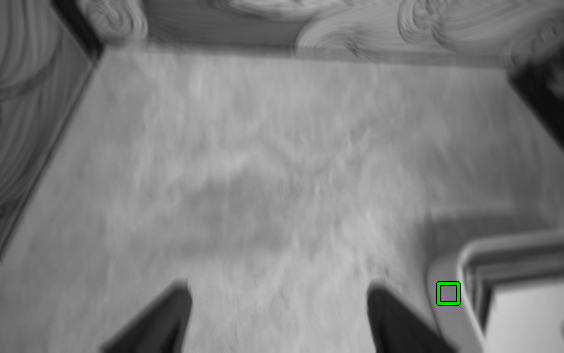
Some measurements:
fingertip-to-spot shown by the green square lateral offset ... Right: 19.4 cm
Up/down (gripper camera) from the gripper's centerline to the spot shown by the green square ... Down
